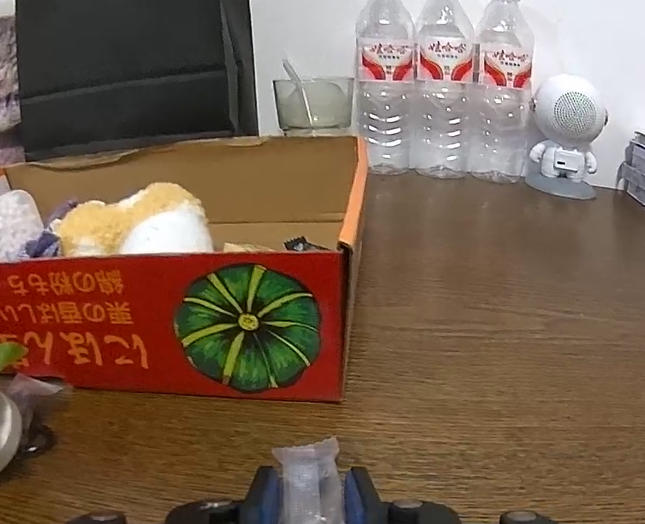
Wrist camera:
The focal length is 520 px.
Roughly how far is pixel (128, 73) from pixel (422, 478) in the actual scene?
487 mm
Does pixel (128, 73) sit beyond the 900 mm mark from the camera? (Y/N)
N
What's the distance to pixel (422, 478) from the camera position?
180 mm
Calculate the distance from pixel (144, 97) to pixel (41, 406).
379 mm
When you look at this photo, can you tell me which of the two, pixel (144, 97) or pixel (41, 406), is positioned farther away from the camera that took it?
pixel (144, 97)
